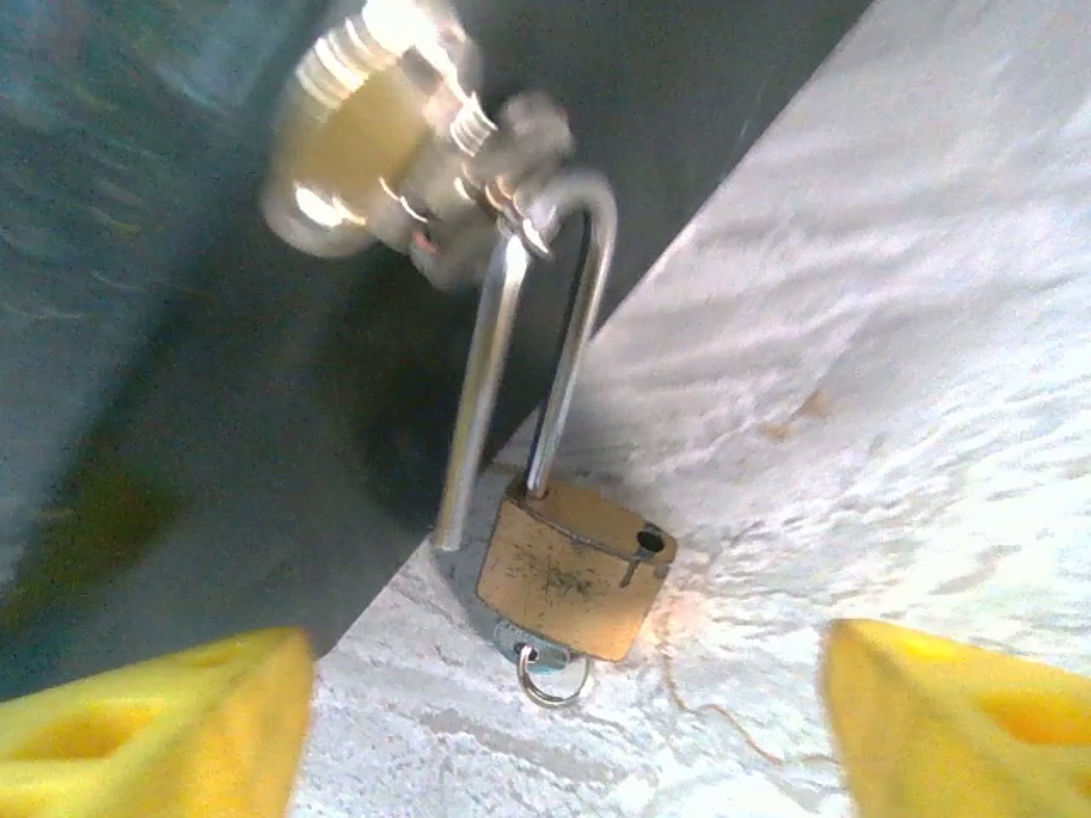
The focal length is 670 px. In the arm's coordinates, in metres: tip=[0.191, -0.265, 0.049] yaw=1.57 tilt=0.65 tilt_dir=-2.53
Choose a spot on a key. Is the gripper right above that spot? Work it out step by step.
Key: pixel (549, 667)
Going straight down, the gripper lands at: (614, 626)
Gap right in the image: about -0.018 m
Gap up in the image: about -0.012 m
Image right, in the arm's axes = (cos(yaw), sin(yaw)) = (cos(1.57), sin(1.57)) = (0.001, 1.000)
Image up, in the arm's axes = (-sin(yaw), cos(yaw)) = (-1.000, 0.001)
Move = gap right * image right + gap up * image up = -0.018 * (0.001, 1.000) + (-0.012) * (-1.000, 0.001) = (0.012, -0.018) m
New position = tip + move = (0.191, -0.265) + (0.012, -0.018) = (0.203, -0.283) m
Length of the move = sqrt(0.012^2 + (-0.018)^2) = 0.022 m
Lined up (within 0.02 m)? 0.022 >= 0.02, so no
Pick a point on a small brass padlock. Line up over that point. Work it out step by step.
Small brass padlock: pixel (575, 568)
Going straight down, the gripper lands at: (614, 626)
Gap right in the image: about -0.005 m
Gap up in the image: about 0.011 m
Image right, in the arm's axes = (cos(yaw), sin(yaw)) = (cos(1.57), sin(1.57)) = (0.001, 1.000)
Image up, in the arm's axes = (-sin(yaw), cos(yaw)) = (-1.000, 0.001)
Move = gap right * image right + gap up * image up = -0.005 * (0.001, 1.000) + 0.011 * (-1.000, 0.001) = (-0.011, -0.005) m
New position = tip + move = (0.191, -0.265) + (-0.011, -0.005) = (0.180, -0.270) m
Length of the move = sqrt((-0.011)^2 + (-0.005)^2) = 0.012 m
Lined up already (within 0.02 m)? 0.012 < 0.02, so yes
